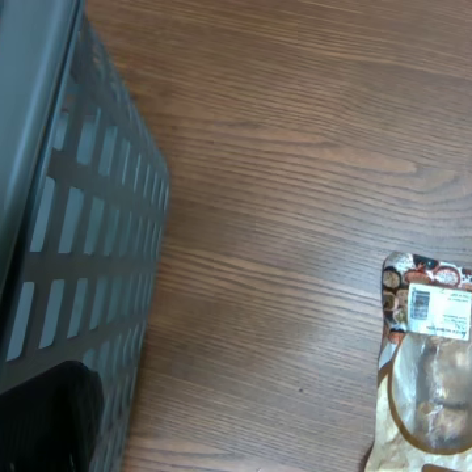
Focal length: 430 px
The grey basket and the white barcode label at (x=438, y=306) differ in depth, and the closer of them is the grey basket.
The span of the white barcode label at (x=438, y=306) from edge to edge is 4.8 centimetres.
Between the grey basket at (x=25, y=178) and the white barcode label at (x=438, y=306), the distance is 30.6 centimetres.
